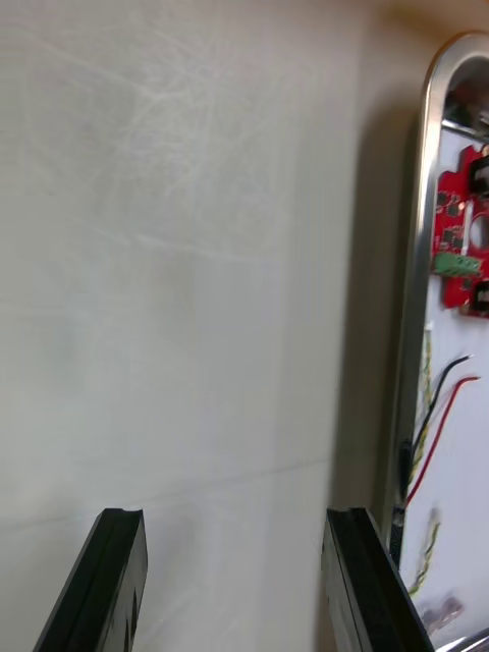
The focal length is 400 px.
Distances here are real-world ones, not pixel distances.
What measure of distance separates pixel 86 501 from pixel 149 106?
0.455 ft

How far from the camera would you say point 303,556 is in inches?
7.55

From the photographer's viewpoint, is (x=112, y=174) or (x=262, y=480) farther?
(x=262, y=480)

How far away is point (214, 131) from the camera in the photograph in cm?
14.9

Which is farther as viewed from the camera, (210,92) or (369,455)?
(369,455)

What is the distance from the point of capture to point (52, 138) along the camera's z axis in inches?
4.89

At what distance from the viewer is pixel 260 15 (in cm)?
15.3

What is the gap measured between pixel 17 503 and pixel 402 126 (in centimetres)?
22.6

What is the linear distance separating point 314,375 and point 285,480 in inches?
1.94

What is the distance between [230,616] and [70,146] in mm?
198

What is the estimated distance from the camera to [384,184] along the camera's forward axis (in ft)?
0.629

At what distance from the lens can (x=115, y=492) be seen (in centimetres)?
14.4

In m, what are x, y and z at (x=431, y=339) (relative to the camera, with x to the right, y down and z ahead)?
(0.106, 0.008, 0.217)

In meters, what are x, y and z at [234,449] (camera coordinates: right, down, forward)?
(0.000, 0.052, 0.168)

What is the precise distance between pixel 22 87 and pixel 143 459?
128 millimetres

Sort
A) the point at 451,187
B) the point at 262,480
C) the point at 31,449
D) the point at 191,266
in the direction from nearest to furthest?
the point at 31,449
the point at 191,266
the point at 262,480
the point at 451,187

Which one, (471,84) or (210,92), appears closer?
(210,92)

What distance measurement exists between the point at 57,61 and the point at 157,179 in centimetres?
4.5

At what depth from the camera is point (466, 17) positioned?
0.675ft

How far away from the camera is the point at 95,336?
136mm

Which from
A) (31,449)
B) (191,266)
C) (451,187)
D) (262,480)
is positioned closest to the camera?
(31,449)

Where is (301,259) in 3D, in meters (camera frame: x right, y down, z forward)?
(0.028, -0.029, 0.174)

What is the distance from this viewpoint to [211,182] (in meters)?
0.150
